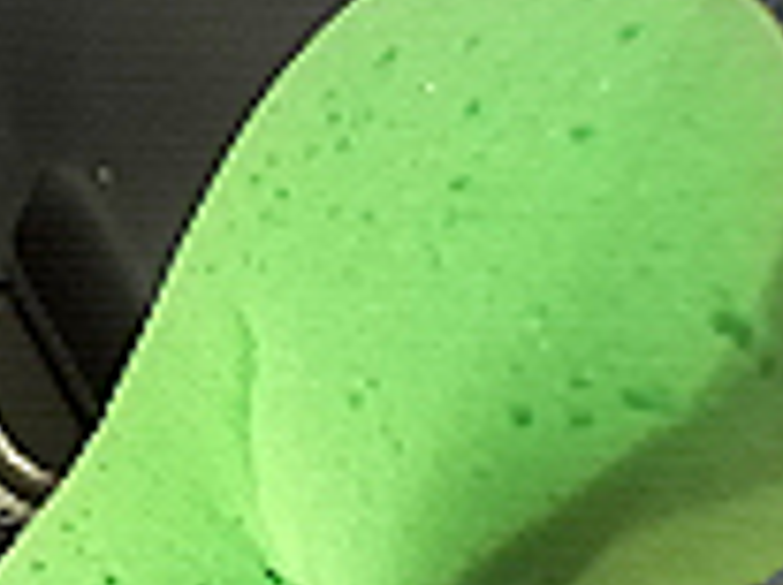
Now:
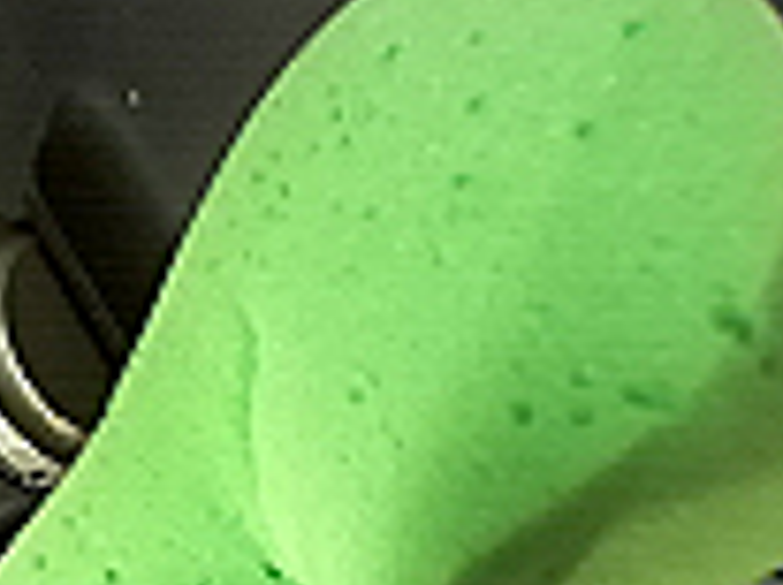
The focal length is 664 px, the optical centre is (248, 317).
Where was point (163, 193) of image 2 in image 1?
[130, 262]
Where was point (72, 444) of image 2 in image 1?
[40, 487]
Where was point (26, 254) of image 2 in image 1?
[3, 315]
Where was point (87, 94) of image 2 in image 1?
[64, 172]
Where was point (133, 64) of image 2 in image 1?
[104, 141]
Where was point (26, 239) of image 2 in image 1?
[3, 301]
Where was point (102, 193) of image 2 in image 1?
[75, 260]
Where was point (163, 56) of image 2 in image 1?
[131, 142]
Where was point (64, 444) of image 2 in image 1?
[30, 487]
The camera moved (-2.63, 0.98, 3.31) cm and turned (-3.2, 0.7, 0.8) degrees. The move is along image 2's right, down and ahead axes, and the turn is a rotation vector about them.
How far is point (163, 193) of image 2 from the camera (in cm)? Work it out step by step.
In image 1: (130, 262)
Lens distortion: small
Corrected for the turn = (130, 262) rotated by (3.2, -0.7, -0.8) degrees = (120, 226)
Shift in x = 120 − 163 = -43 px
Pixels from centre = 120 − 248 = -128 px
Depth = (focal length × move right − pixels from centre × move ahead) / shift = (664 × (-2.63) − (-128) × 3.31) / (-43) = (-1746.32 − (-423.68)) / (-43) = -1322.64 / (-43) = 30.8 cm
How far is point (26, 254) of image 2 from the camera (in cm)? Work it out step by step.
In image 1: (3, 315)
Lens distortion: small
Corrected for the turn = (3, 315) rotated by (3.2, -0.7, -0.8) degrees = (-7, 281)
Shift in x = -7 − 26 = -33 px
Pixels from centre = -7 − 248 = -255 px
Depth = (focal length × move right − pixels from centre × move ahead) / shift = (664 × (-2.63) − (-255) × 3.31) / (-33) = (-1746.32 − (-844.05)) / (-33) = -902.27 / (-33) = 27.3 cm
